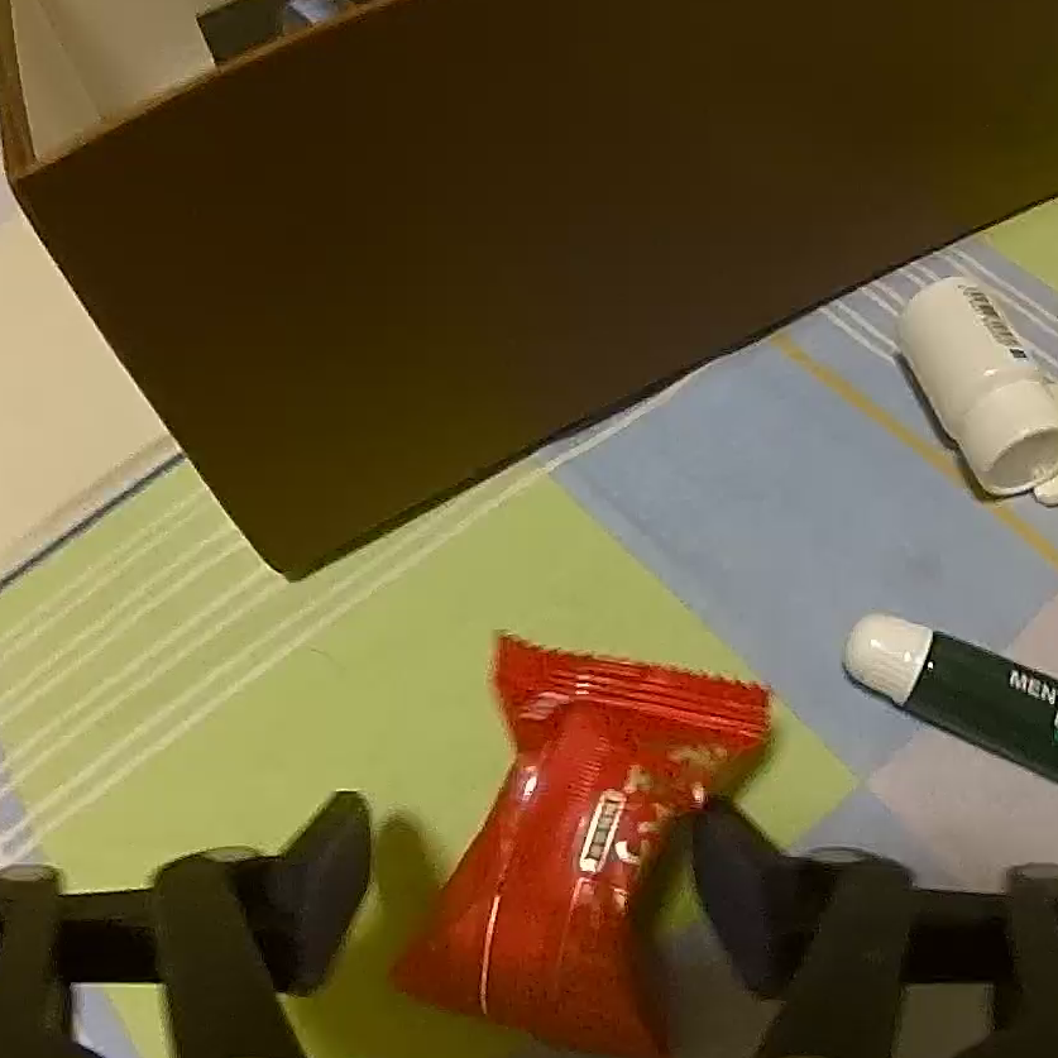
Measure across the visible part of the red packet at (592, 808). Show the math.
Real size ≈ 6.6 cm
Opposite edges: (524, 1031), (637, 663)
Apparent size = √((637 - 524)² + (1031 - 663)²) = 385 px
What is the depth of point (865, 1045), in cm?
6.3
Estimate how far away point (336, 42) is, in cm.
11.8
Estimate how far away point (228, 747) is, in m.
0.195
